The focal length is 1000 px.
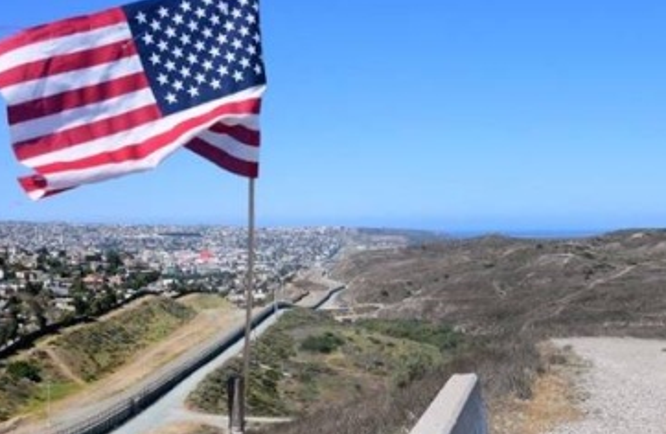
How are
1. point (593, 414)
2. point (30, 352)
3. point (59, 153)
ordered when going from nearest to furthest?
1. point (59, 153)
2. point (593, 414)
3. point (30, 352)

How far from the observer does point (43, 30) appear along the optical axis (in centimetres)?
523

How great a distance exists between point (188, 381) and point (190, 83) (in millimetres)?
63323

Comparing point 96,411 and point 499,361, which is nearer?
point 499,361

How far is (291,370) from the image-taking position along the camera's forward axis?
61.0m

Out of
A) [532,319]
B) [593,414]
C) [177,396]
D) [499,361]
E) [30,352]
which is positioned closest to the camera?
[593,414]

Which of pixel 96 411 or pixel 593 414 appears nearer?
pixel 593 414

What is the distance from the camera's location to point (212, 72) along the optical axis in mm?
5549

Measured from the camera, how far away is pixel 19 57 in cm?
517

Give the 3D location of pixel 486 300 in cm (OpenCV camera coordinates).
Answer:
(1135, 618, 7325)

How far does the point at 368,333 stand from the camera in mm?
69732

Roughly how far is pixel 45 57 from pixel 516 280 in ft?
249

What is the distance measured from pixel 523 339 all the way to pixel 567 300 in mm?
34118

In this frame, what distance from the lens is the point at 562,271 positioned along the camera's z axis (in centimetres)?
7676

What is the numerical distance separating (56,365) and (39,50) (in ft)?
235

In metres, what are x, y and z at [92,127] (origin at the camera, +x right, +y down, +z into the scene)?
(-1.26, -0.47, 5.33)

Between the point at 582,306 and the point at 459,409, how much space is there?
46.5m

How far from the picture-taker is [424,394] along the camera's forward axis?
1265 centimetres

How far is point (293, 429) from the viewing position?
16978 mm

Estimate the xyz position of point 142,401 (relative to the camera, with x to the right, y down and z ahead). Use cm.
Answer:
(-1105, 1076, 5860)

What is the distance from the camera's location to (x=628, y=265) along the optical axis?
75758 millimetres

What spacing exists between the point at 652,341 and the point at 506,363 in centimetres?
922
